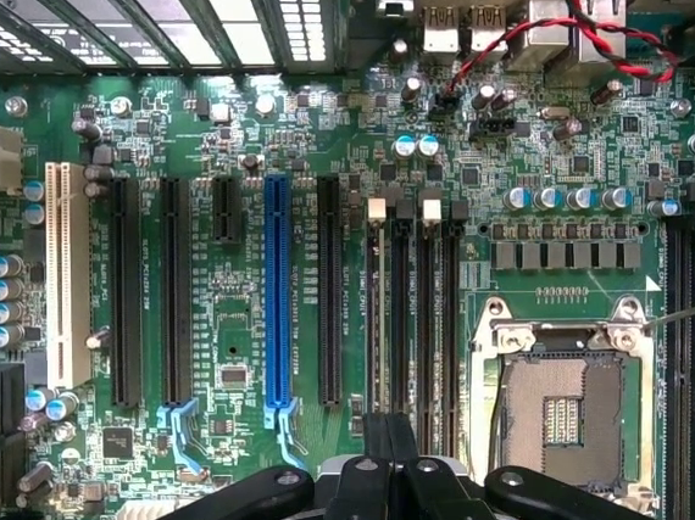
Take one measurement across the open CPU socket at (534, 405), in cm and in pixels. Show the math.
Physical span ≈ 7.7 cm
Edges: (469, 406), (652, 404)
Span in pixels = √((652 - 469)² + (406 - 404)²) = 183 px
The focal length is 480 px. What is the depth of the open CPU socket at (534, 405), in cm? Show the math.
Distance from the camera = focal length · physical span / span in pixels = 480 · 7.7 / 183 = 20.2 cm
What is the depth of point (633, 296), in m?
0.198
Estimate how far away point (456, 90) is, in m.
0.175
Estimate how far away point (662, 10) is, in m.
0.180
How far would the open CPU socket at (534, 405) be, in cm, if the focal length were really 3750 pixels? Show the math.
Distance from the camera = focal length · physical span / span in pixels = 3750 · 7.7 / 183 = 157.8 cm
